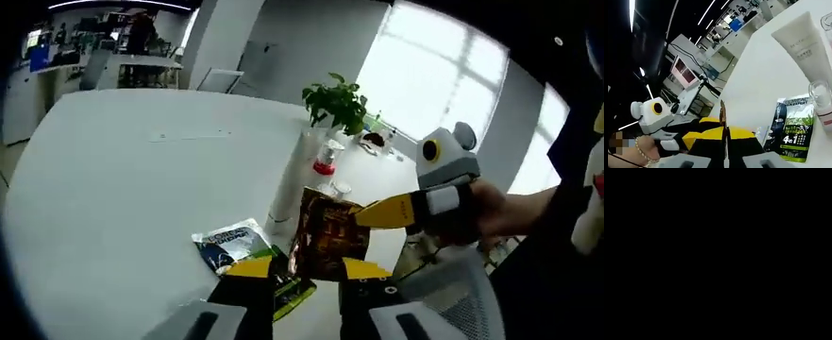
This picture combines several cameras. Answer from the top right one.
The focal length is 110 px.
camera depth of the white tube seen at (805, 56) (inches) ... 4.4
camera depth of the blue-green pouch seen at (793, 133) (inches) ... 7.3
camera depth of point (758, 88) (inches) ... 16.5
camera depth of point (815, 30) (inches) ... 3.3
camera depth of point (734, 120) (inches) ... 16.2
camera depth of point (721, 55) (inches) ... 153.6
